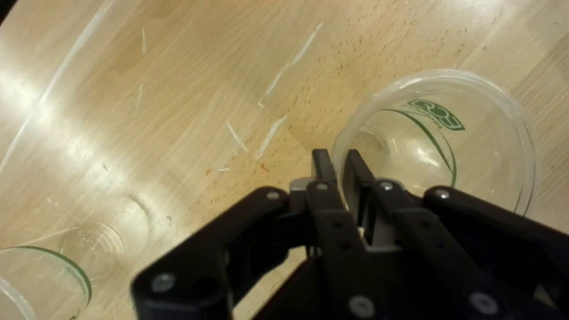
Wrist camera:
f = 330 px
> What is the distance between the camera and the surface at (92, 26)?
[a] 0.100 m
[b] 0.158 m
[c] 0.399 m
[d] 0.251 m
d
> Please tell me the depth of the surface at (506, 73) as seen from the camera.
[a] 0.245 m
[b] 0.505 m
a
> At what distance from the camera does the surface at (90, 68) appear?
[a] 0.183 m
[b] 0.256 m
b
